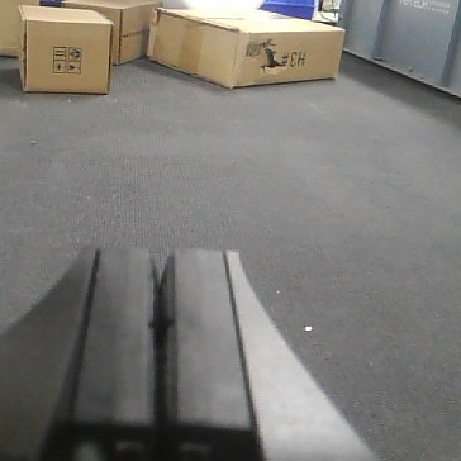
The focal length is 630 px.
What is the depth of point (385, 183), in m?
0.608
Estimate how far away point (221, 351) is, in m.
0.087
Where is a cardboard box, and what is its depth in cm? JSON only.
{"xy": [232, 50], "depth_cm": 91.4}
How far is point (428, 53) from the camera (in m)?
1.026
